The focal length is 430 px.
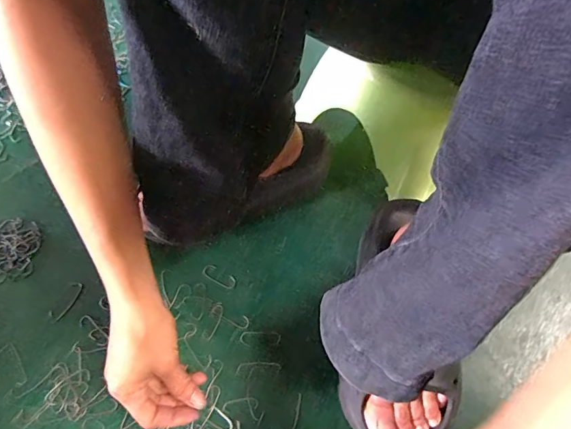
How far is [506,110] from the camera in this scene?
17.4cm

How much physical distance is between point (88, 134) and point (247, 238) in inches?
9.99

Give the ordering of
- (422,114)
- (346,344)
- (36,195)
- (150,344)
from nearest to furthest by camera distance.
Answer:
(346,344) < (150,344) < (422,114) < (36,195)

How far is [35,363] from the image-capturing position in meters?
0.409

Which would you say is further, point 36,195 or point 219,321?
point 36,195

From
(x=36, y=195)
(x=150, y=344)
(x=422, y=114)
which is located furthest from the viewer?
(x=36, y=195)

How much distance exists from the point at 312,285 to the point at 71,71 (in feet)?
1.066

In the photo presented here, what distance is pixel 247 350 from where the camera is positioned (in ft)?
1.432

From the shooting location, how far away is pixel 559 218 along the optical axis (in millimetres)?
150

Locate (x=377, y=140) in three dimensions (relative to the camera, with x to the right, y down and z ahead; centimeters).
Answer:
(9.8, -7.8, 49.1)

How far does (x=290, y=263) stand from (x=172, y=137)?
25.5 cm

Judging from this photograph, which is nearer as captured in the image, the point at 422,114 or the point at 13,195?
the point at 422,114

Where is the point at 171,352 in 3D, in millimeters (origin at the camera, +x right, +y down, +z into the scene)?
(-88, 107, 314)

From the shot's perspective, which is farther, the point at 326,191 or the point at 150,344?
the point at 326,191

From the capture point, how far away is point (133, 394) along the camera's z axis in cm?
30.5

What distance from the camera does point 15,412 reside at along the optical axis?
0.381 m

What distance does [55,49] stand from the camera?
25.2 centimetres

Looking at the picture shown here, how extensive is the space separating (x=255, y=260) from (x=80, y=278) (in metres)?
0.204

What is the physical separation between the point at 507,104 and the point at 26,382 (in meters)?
0.465

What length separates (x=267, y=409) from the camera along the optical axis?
1.335 feet

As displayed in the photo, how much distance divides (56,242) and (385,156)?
39.4cm

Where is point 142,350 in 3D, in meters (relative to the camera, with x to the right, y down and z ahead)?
(-0.107, 0.102, 0.302)

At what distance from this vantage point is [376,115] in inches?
18.74
